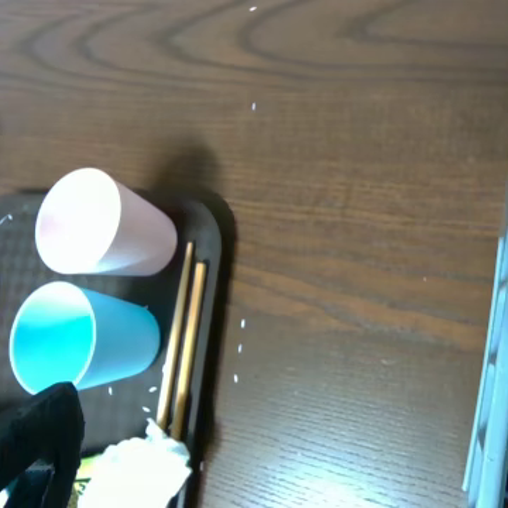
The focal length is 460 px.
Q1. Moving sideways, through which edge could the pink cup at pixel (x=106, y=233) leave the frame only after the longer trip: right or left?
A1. right

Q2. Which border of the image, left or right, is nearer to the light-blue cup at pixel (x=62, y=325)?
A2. left

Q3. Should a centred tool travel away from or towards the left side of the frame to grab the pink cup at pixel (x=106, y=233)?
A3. towards

